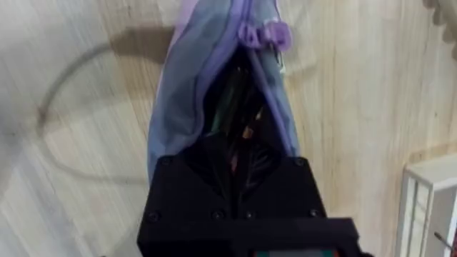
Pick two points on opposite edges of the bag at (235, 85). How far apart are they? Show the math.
Actual size ≈ 8.9 cm
Edge pixels: (158, 91), (282, 82)
Size in the image = √((282 − 158)² + (91 − 82)²) = 124 px
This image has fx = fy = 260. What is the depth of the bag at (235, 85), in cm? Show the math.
Depth = focal length × actual size / size in the image = 260 × 8.9 / 124 = 18.7 cm
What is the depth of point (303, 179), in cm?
13.4
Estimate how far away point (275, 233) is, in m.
0.100
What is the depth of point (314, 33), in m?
0.248
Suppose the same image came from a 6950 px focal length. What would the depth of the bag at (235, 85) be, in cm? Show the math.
Depth = focal length × actual size / size in the image = 6950 × 8.9 / 124 = 498.8 cm
